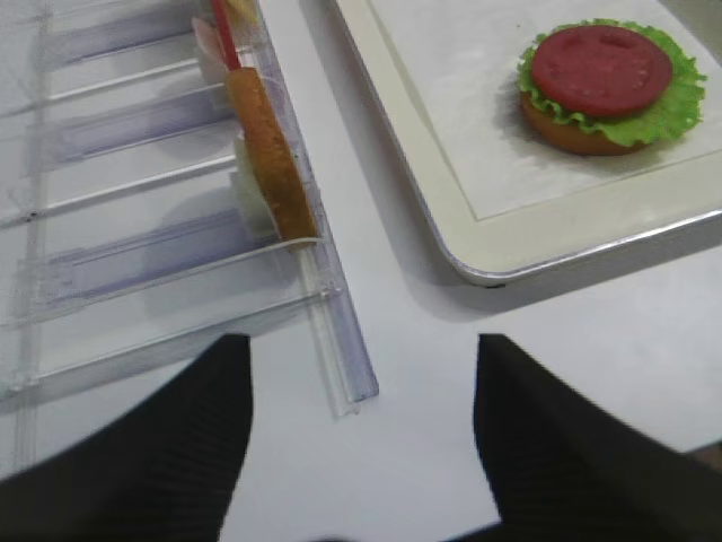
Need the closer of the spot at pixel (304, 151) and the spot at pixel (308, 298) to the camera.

The spot at pixel (308, 298), by the look of it.

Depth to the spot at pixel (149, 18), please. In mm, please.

The spot at pixel (149, 18) sits about 466 millimeters away.

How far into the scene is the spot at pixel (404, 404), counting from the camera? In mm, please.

The spot at pixel (404, 404) sits about 275 millimeters away.

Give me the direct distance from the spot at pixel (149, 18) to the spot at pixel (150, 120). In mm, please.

Around 122 millimeters, point to point.

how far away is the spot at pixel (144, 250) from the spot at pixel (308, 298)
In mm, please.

Somewhere around 109 millimeters.

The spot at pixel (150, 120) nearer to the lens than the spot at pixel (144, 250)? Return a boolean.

false

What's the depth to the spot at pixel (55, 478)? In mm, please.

Depth: 65 millimeters.

